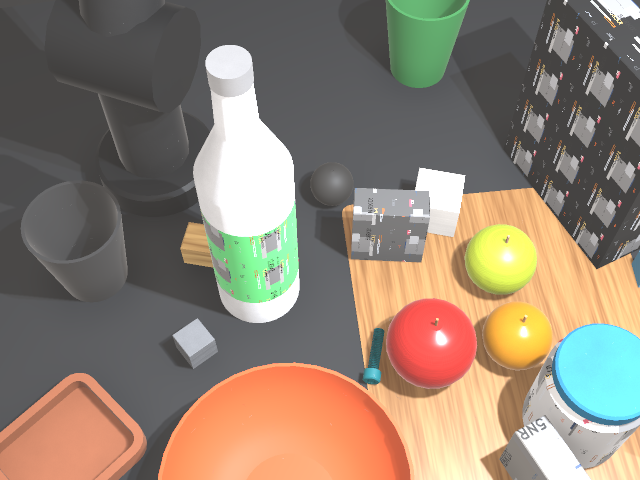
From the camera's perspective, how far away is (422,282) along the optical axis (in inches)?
31.40

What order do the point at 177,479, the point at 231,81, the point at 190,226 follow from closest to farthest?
the point at 231,81 → the point at 177,479 → the point at 190,226

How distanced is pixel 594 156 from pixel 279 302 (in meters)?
0.305

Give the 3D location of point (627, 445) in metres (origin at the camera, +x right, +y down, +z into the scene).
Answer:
(0.260, 0.174, 0.714)

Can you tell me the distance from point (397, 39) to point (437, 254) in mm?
231

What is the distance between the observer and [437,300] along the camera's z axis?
0.718 m

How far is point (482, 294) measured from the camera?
2.593ft

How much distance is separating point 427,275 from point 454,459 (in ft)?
0.583

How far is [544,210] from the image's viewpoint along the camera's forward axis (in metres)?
0.840

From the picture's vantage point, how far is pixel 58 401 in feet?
2.399

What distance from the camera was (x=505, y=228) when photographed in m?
0.762

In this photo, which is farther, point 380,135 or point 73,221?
point 380,135

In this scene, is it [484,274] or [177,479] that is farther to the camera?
[484,274]

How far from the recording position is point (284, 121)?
0.903m

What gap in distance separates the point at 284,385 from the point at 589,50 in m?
0.371

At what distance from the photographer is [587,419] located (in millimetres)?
621

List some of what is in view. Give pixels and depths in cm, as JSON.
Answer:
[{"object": "cup", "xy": [77, 234], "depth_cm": 79.4}]

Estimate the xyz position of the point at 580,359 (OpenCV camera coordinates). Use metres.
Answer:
(0.195, 0.090, 0.632)
